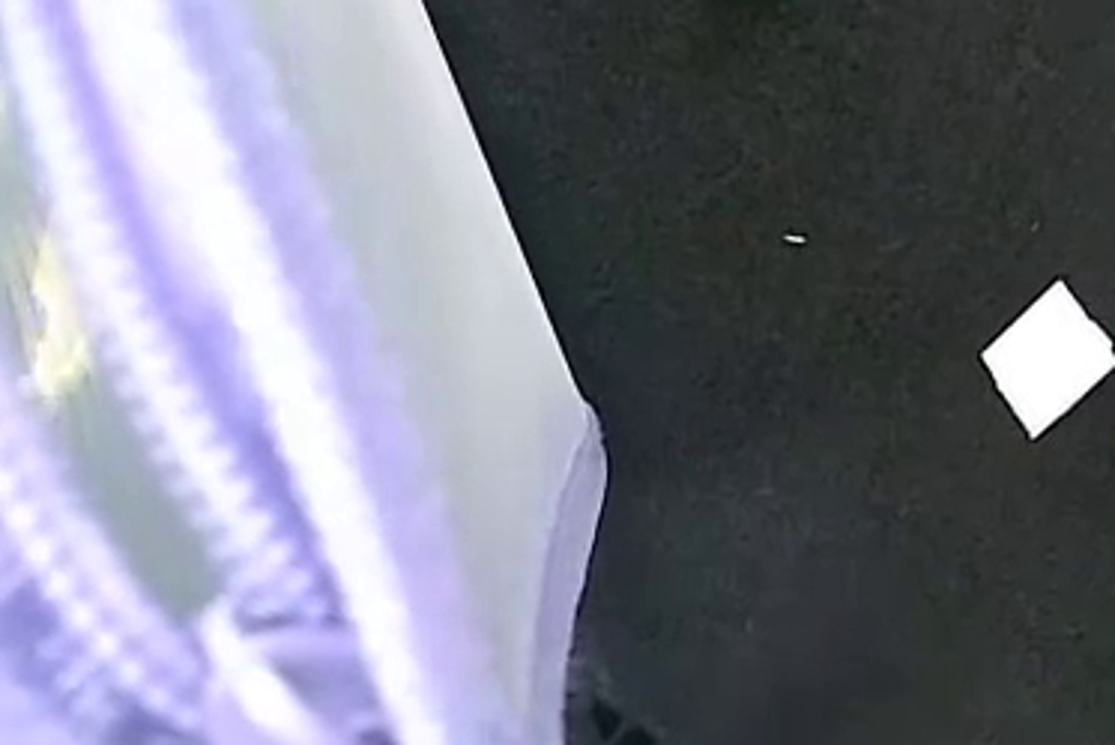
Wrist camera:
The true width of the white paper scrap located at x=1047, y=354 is 25 millimeters.
